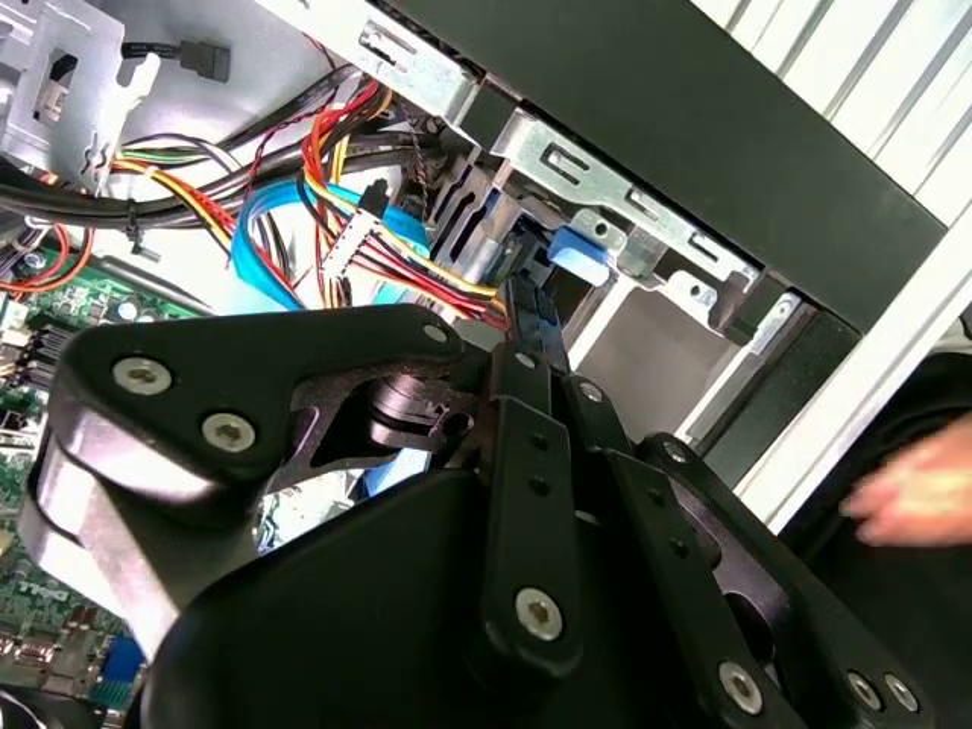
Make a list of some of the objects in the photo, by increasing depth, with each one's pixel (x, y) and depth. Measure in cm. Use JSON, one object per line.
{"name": "metal bracket", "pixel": [378, 44], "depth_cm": 12.4}
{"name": "metal bracket", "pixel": [530, 146], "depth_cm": 13.9}
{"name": "metal bracket", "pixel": [688, 292], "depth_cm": 17.4}
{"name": "metal bracket", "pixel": [735, 375], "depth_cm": 17.8}
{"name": "metal bracket", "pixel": [79, 146], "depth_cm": 21.6}
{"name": "blue cable", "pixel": [258, 201], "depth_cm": 22.7}
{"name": "black cable connector", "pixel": [207, 59], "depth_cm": 25.7}
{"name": "green circuit board", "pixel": [93, 296], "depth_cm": 28.0}

